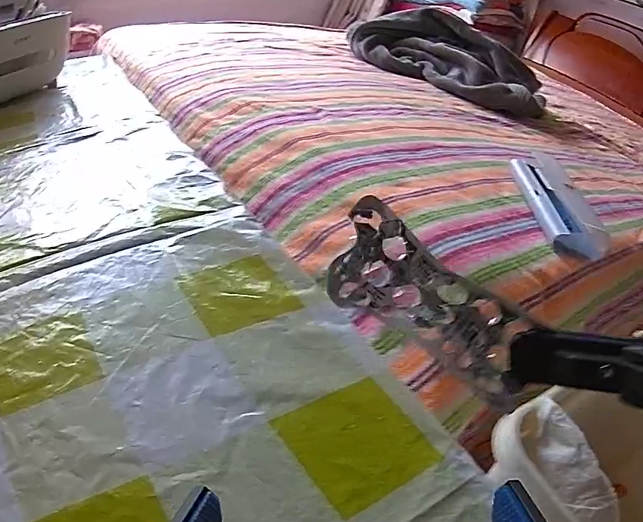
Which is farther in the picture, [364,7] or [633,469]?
[364,7]

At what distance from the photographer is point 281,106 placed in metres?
0.551

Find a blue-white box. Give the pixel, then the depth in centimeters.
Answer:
(558,217), 37.1 centimeters

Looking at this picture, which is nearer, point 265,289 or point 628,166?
point 265,289

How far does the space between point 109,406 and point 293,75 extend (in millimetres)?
643

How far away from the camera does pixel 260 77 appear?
2.219 ft

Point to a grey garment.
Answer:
(448, 58)

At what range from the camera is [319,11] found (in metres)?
2.664

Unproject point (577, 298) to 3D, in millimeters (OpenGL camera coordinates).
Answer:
(207, -22, -340)

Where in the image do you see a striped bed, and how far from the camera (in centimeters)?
(433, 156), 46.9 centimeters

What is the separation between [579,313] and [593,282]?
0.138 ft

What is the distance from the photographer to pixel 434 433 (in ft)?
0.638

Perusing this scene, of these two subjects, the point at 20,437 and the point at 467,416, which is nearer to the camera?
the point at 20,437

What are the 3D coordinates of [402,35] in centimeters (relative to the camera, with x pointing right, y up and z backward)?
(16.5, 51.6, -95.2)

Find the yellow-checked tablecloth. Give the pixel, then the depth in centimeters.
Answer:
[52, 346], 20.3 centimeters

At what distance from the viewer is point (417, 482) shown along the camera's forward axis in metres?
0.171

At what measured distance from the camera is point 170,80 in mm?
678

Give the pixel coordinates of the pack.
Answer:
[418, 301]

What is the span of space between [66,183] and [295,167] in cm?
20.1

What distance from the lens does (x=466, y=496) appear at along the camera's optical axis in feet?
0.551

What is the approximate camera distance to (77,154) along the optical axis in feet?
1.292

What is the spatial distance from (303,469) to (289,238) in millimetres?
218
